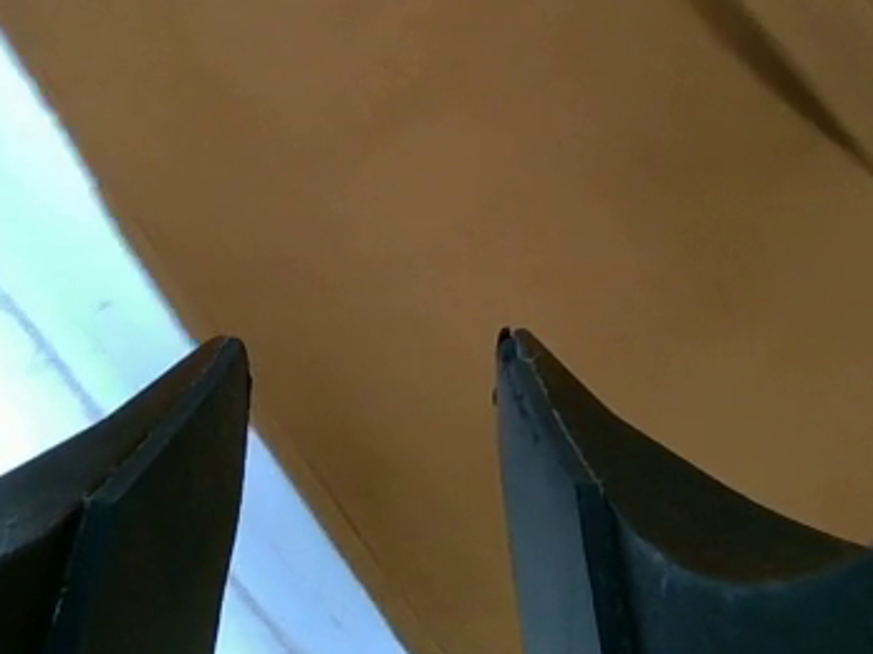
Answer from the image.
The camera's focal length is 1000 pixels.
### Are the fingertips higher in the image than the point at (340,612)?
yep

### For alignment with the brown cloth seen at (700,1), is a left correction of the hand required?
nope

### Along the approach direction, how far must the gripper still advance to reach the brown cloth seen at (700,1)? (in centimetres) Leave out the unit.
14.9

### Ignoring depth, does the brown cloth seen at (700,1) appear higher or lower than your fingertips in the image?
higher

